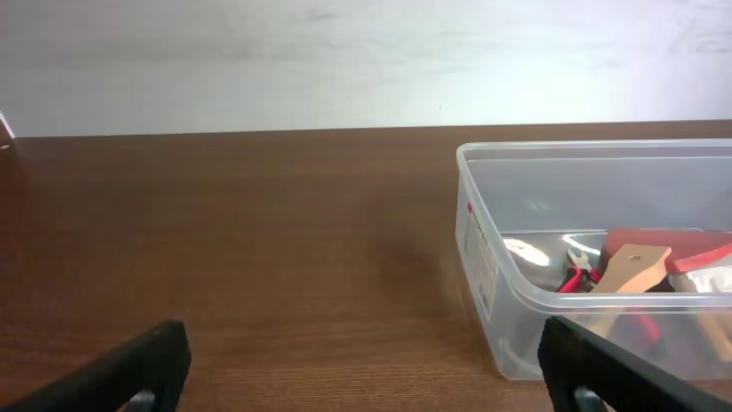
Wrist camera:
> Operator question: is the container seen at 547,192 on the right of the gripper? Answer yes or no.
yes
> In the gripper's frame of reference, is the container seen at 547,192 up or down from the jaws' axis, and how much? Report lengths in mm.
down 74 millimetres
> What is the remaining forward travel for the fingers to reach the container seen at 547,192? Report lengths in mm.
260 millimetres
